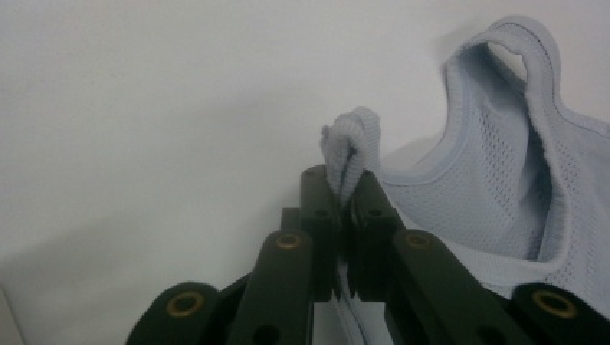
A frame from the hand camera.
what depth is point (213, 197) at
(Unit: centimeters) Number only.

14.5

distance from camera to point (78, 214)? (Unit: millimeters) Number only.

129

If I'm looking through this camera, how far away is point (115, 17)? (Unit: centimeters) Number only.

15.4

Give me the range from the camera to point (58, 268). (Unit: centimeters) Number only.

12.3

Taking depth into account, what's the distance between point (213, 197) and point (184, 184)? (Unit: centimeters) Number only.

1.4

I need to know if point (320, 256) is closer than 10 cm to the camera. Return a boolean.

True

